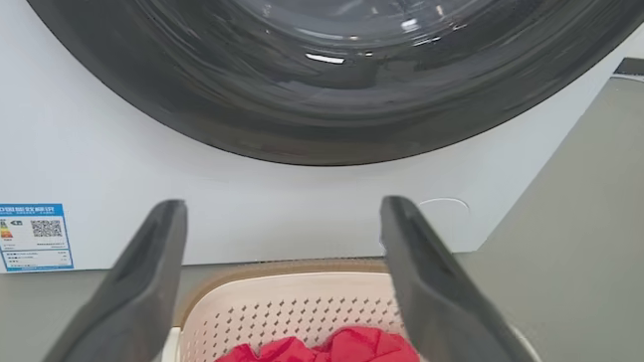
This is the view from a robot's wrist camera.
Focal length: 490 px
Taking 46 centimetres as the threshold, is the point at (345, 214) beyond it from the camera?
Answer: Yes.
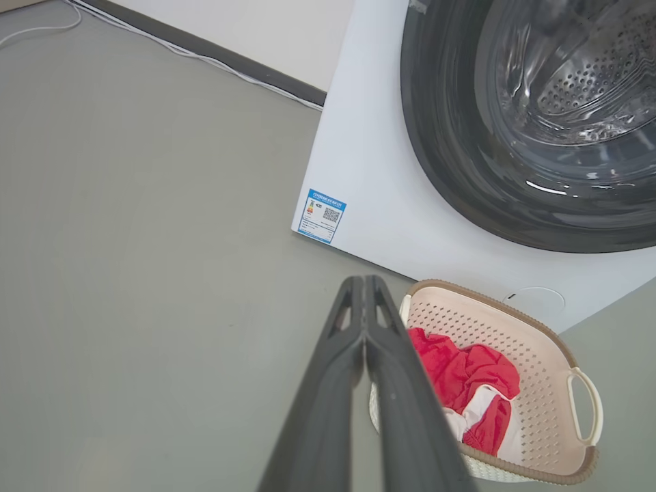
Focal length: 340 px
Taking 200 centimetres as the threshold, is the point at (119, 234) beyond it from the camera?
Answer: No.
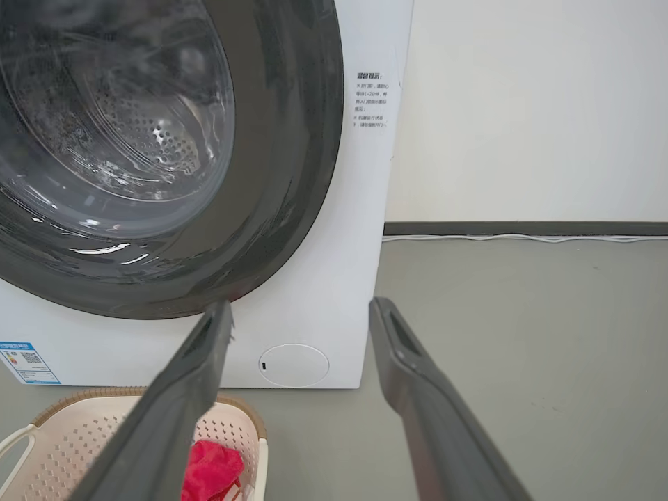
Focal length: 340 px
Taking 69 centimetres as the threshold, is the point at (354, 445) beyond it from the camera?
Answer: No.
